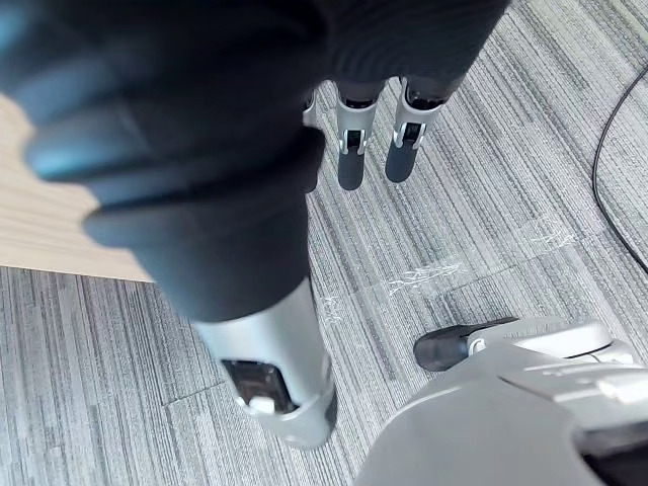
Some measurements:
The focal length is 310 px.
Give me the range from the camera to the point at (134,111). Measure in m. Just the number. 0.041
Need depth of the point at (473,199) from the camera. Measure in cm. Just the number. 57.7
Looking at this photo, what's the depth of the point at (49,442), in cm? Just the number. 76.7
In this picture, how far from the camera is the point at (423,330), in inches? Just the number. 22.0
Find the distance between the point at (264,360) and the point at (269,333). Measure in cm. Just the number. 0.8
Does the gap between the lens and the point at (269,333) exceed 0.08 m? No.
